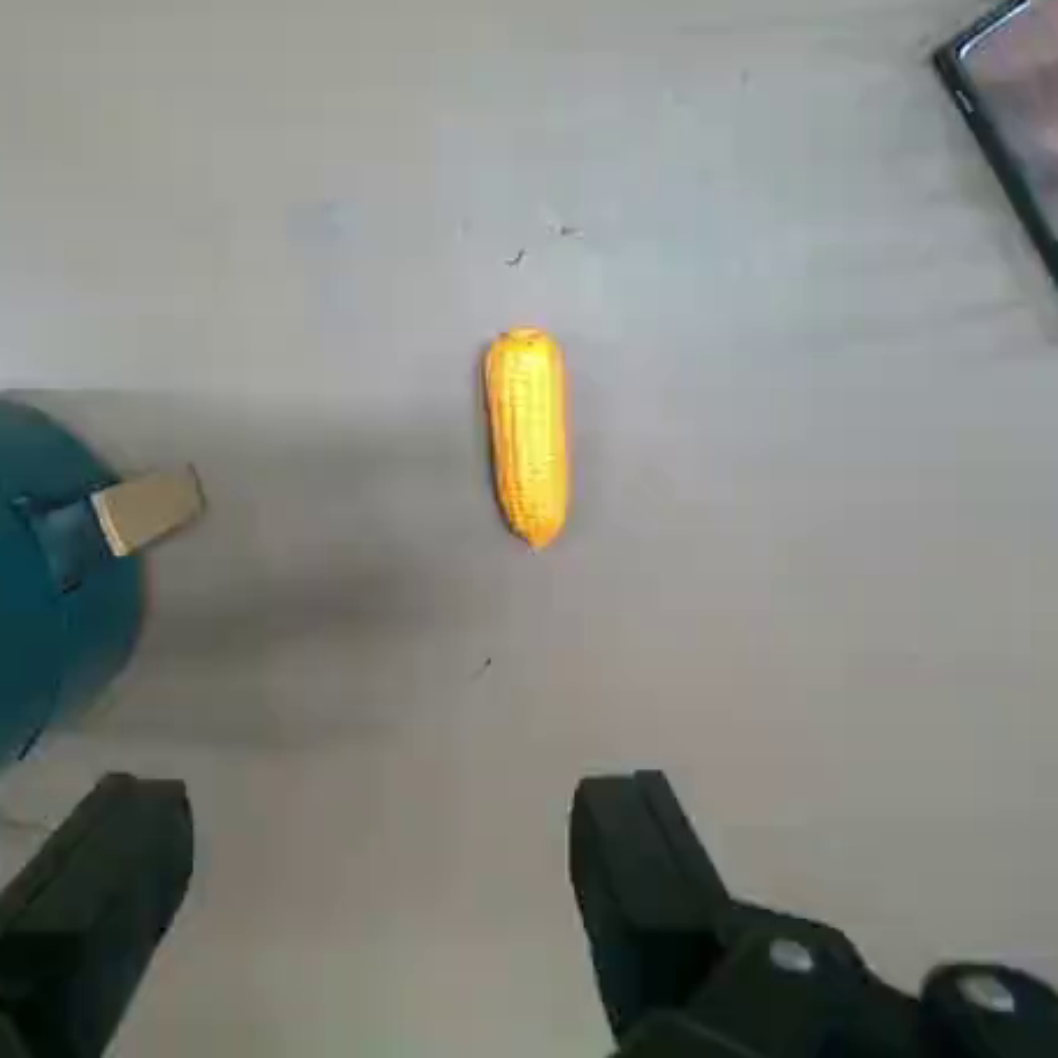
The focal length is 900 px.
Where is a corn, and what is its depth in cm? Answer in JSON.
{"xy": [526, 433], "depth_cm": 54.1}
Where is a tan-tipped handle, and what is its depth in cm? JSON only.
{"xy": [143, 505], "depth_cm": 50.4}
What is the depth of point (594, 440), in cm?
58.4
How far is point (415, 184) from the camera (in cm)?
55.6
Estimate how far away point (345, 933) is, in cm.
64.7
